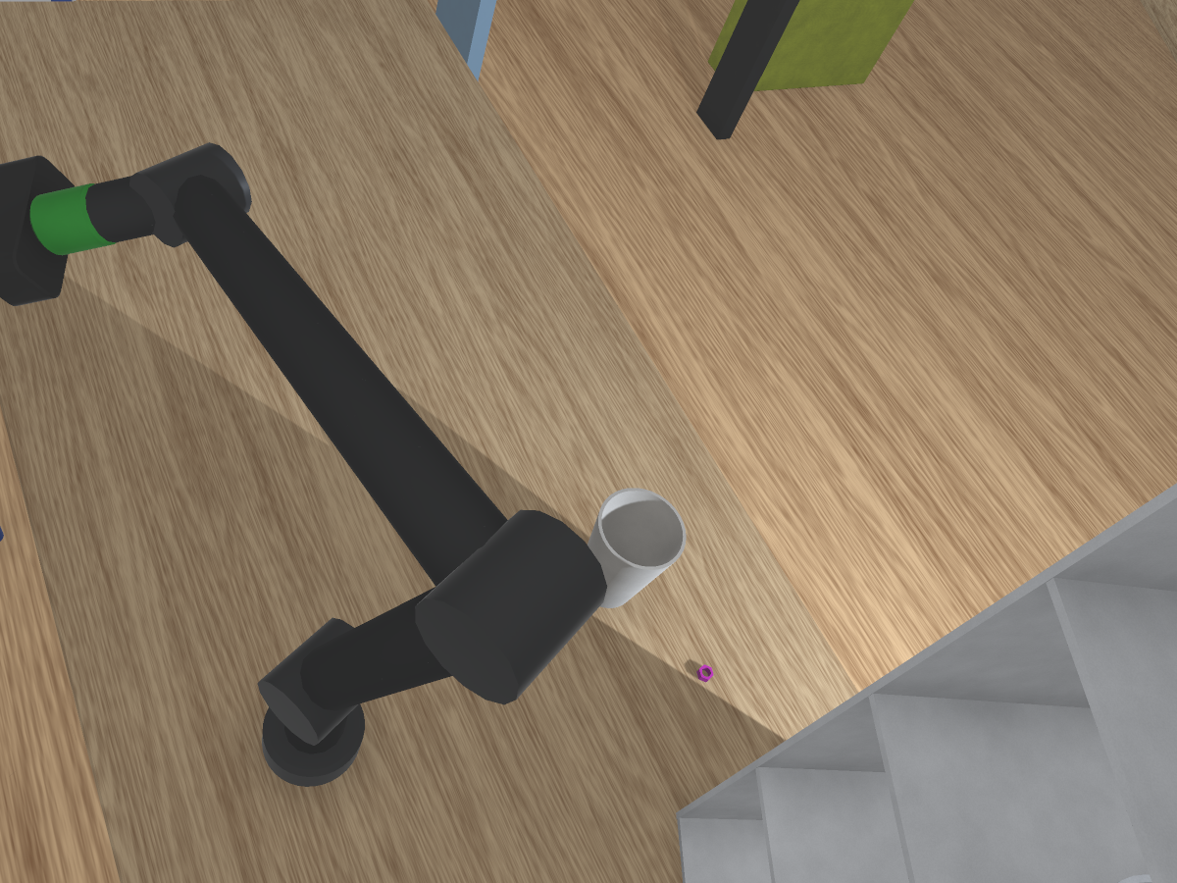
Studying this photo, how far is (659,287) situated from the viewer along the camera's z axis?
2263 millimetres

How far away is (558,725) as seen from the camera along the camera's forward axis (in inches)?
30.84

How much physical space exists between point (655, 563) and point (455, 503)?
0.45 m

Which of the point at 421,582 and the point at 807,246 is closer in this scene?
the point at 421,582

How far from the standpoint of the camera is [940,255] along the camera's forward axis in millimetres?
2698

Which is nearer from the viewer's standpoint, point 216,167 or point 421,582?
point 216,167

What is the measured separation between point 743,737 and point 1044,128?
325.3 cm

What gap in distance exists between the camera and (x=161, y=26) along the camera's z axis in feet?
3.69

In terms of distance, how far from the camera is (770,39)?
7.999 ft

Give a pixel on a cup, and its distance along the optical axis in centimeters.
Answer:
(636, 540), 86.1 centimeters

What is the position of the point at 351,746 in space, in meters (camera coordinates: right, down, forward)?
(-0.177, 0.227, 0.691)

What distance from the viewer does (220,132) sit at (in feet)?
3.46

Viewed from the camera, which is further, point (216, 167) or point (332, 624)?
point (216, 167)

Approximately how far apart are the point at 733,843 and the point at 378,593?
0.36 meters

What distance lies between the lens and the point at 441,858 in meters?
0.70

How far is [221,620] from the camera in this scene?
750 mm

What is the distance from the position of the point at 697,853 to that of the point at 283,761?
13.23 inches

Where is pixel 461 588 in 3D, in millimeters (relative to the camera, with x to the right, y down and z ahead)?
(-51, 58, 369)
